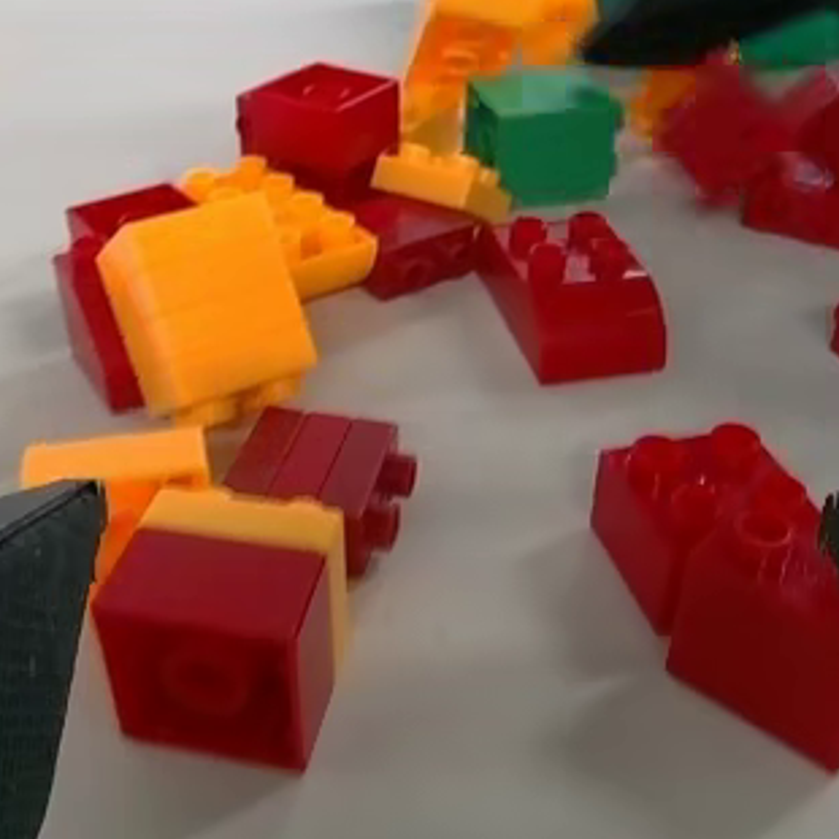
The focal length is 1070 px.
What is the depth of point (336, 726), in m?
0.172
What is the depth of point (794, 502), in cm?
17.6
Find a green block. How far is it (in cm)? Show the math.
Position in the image: (539, 123)
Endpoints: (466, 136), (615, 136)
Apparent span = 615 - 466 = 149 px
Real span ≈ 4.4 cm
Depth = focal length × real span / apparent span = 1070 × 4.4 / 149 = 31.6 cm
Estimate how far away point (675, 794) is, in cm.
16.1
